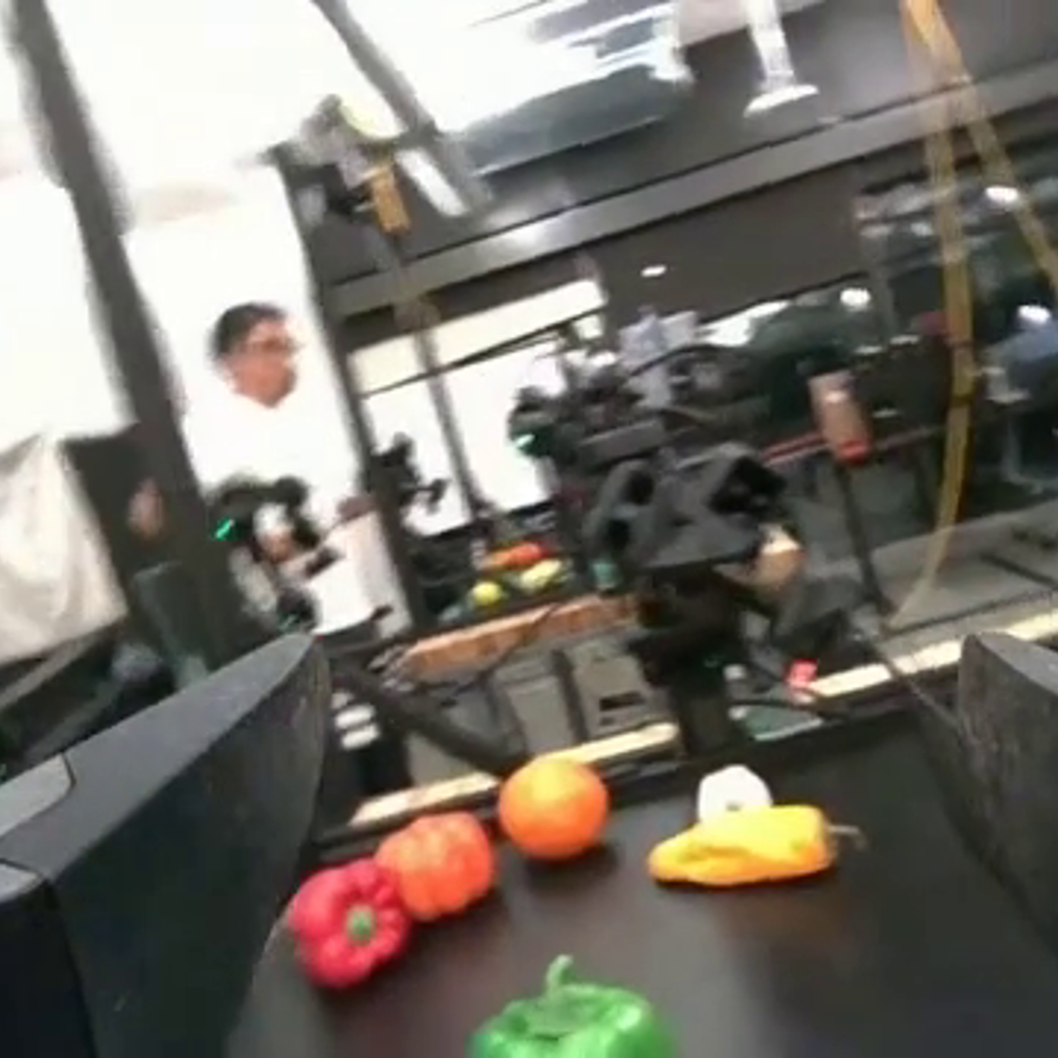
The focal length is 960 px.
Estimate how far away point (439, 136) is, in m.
4.116
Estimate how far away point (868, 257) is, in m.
4.525
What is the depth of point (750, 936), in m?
0.517
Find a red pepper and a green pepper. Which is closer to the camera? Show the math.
Red pepper: at (351, 924), depth ≈ 59.1 cm
Green pepper: at (586, 1018), depth ≈ 35.8 cm
Comparison: 35.8 < 59.1
Closer: green pepper
